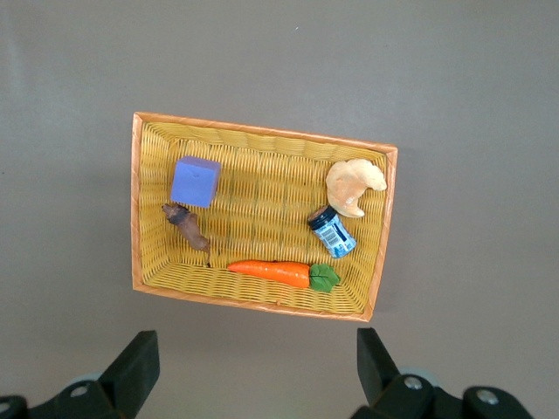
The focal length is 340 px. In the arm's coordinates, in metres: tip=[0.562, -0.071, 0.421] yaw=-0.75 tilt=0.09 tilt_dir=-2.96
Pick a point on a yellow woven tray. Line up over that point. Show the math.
Yellow woven tray: pixel (274, 169)
Going straight down, the gripper lands at: (285, 200)
Gap right in the image ≈ -0.017 m
Gap up in the image ≈ 0.052 m
Image right, in the arm's axes = (cos(yaw), sin(yaw)) = (cos(-0.75), sin(-0.75)) = (0.732, -0.682)
Image up, in the arm's axes = (-sin(yaw), cos(yaw)) = (0.682, 0.732)
Move = gap right × image right + gap up × image up = -0.017 × (0.732, -0.682) + 0.052 × (0.682, 0.732) = (0.023, 0.050) m
Target = tip + move = (0.562, -0.071) + (0.023, 0.050) = (0.585, -0.021) m
Distance to move = √(0.023² + 0.050²) = 0.055 m
Already lined up (within 0.02 m)? 0.055 ≥ 0.02, so no
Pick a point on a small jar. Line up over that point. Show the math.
Small jar: pixel (325, 223)
Going straight down, the gripper lands at: (285, 200)
Gap right in the image ≈ 0.064 m
Gap up in the image ≈ -0.031 m
Image right, in the arm's axes = (cos(yaw), sin(yaw)) = (cos(-0.75), sin(-0.75)) = (0.732, -0.682)
Image up, in the arm's axes = (-sin(yaw), cos(yaw)) = (0.682, 0.732)
Move = gap right × image right + gap up × image up = 0.064 × (0.732, -0.682) + (-0.031) × (0.682, 0.732) = (0.026, -0.066) m
Target = tip + move = (0.562, -0.071) + (0.026, -0.066) = (0.588, -0.137) m
Distance to move = √(0.026² + (-0.066)²) = 0.071 m
Already lined up (within 0.02 m)? 0.071 ≥ 0.02, so no
